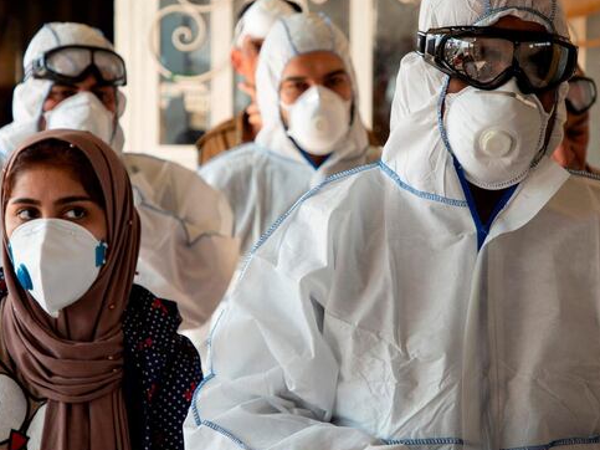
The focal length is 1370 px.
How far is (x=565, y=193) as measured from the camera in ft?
6.33

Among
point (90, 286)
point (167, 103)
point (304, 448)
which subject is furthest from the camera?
point (167, 103)

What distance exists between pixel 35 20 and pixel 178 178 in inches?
216

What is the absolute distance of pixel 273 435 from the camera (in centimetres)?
181

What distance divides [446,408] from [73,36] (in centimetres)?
225

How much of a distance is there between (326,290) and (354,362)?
107 millimetres

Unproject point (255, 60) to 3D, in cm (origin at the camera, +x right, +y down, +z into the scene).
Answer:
(-16, -60, 506)

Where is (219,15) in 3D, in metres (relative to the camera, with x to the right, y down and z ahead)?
(-0.39, -1.03, 6.77)

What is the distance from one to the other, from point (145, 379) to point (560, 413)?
2.74ft

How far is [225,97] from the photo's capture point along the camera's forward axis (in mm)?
6791

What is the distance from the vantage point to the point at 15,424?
2317 millimetres

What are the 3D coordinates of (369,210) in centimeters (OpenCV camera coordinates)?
(10, -2, 192)

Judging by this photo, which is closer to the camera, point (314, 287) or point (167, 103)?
point (314, 287)

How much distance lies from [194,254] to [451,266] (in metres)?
1.92

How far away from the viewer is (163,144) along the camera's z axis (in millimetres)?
6808

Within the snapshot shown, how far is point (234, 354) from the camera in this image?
191 centimetres

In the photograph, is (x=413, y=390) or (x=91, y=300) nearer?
(x=413, y=390)

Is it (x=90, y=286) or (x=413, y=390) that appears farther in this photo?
(x=90, y=286)

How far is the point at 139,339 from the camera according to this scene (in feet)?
7.96

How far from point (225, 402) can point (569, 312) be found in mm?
490

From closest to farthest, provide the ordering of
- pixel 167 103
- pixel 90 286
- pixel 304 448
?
pixel 304 448
pixel 90 286
pixel 167 103

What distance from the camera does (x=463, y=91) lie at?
1888 millimetres

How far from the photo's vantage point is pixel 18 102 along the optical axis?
12.5 ft
